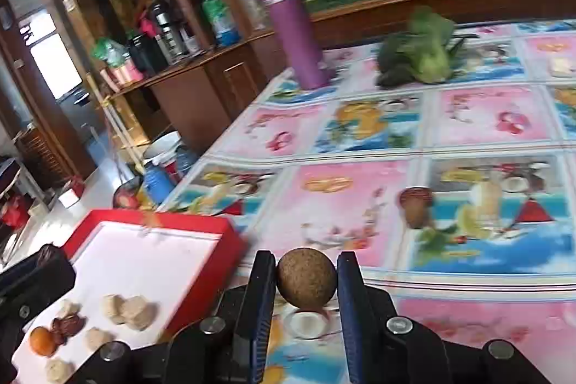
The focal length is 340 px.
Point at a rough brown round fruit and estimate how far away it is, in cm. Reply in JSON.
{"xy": [307, 277], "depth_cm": 11.2}
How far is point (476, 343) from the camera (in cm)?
16.0
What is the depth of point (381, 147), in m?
0.353
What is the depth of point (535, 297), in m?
0.164
